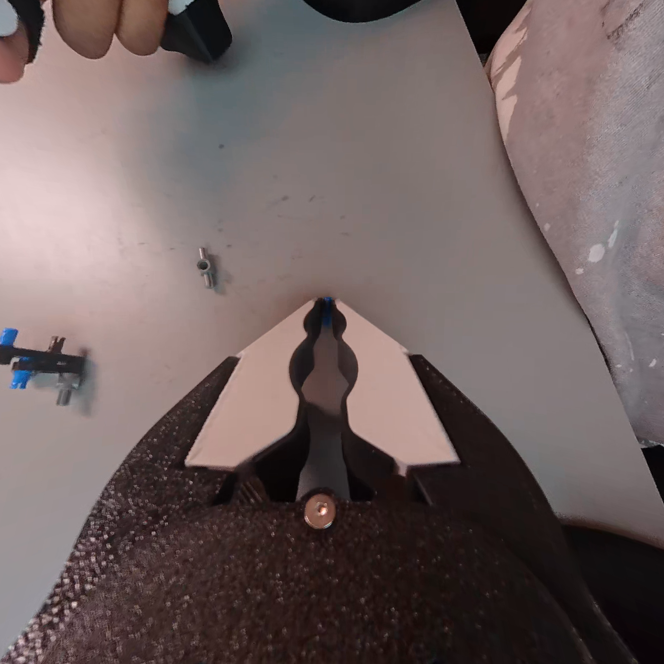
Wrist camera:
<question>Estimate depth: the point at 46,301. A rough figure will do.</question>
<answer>The depth is 6 inches.</answer>
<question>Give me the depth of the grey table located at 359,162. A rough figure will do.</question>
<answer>About 7 inches.</answer>
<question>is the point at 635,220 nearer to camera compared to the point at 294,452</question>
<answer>No.</answer>
